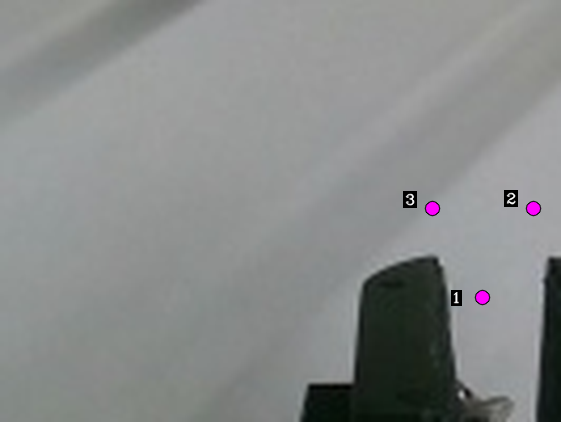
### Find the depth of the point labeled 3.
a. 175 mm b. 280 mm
a. 175 mm

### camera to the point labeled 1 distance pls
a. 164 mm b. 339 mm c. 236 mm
a. 164 mm

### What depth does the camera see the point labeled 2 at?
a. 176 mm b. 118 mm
a. 176 mm

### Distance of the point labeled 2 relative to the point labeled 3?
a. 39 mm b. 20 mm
b. 20 mm

